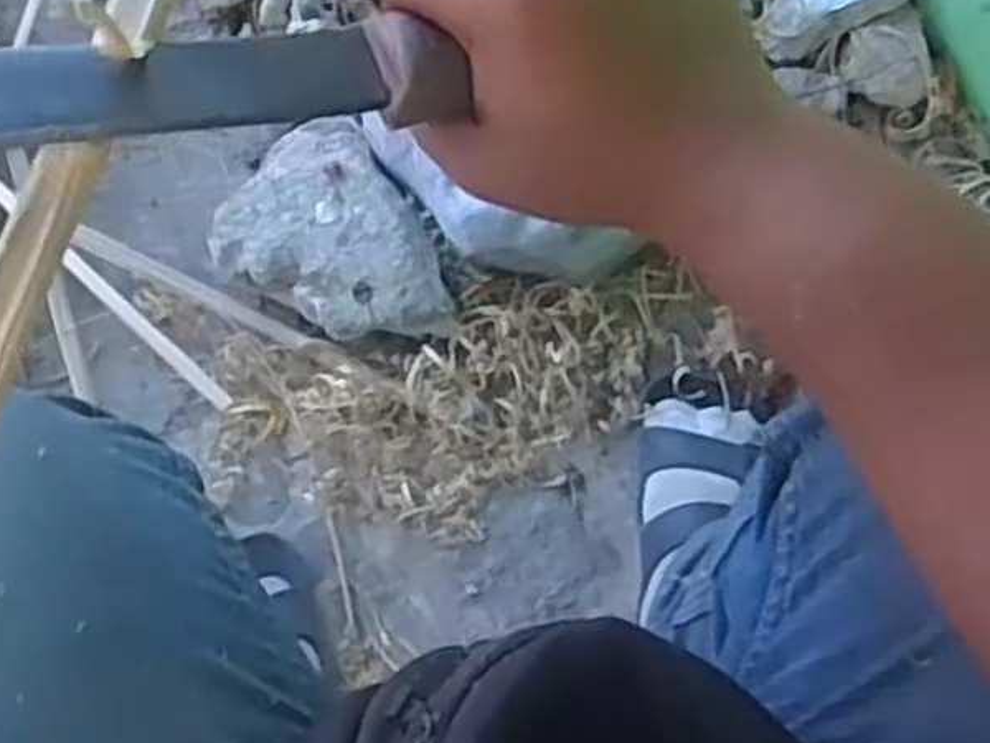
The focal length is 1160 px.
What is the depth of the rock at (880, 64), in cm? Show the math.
Opposite edges: (906, 6), (905, 110)
Actual size ~ 7.8 cm
Size in the image = sqrt((906 - 905)**2 + (110 - 6)**2) = 104 px
Depth = focal length * actual size / size in the image = 1160 * 7.8 / 104 = 87.0 cm
